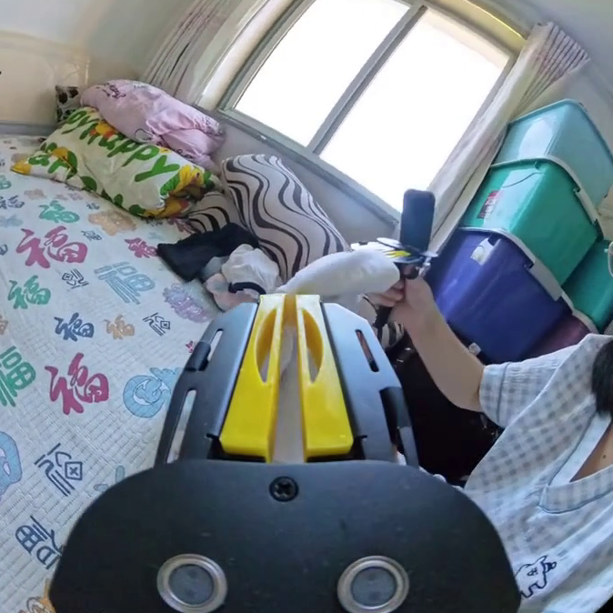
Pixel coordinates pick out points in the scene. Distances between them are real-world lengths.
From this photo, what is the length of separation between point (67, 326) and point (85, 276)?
0.613ft

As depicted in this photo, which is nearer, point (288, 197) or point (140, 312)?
point (140, 312)

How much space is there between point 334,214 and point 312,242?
1.608 feet

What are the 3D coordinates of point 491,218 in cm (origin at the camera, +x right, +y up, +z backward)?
(67.6, 30.4, -75.6)

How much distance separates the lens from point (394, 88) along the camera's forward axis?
1119 millimetres

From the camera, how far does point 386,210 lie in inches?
49.36

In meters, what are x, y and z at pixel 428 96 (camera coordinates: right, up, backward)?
(0.741, 1.206, -1.089)

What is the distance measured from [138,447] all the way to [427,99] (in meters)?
1.91

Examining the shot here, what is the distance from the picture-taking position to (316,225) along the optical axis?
90.8 centimetres

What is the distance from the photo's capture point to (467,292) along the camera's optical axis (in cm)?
74.1

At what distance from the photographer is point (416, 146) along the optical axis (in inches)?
48.59

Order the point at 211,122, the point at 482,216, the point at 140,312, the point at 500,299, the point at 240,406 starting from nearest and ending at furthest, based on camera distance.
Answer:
the point at 240,406, the point at 140,312, the point at 500,299, the point at 482,216, the point at 211,122

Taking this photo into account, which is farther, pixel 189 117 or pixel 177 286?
pixel 189 117

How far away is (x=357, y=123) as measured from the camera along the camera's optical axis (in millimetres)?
1257

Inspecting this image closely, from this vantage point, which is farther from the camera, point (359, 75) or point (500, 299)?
point (359, 75)

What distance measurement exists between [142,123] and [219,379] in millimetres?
1277

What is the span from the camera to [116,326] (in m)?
0.48

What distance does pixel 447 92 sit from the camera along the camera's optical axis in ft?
3.43

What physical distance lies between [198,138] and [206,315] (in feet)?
3.14

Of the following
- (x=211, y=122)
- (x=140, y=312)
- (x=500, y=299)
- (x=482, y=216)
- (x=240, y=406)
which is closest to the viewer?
(x=240, y=406)

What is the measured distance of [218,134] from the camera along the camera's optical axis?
45.80 inches

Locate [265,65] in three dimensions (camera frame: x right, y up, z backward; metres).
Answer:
(-0.256, 1.606, -1.227)

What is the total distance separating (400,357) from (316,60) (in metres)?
1.76
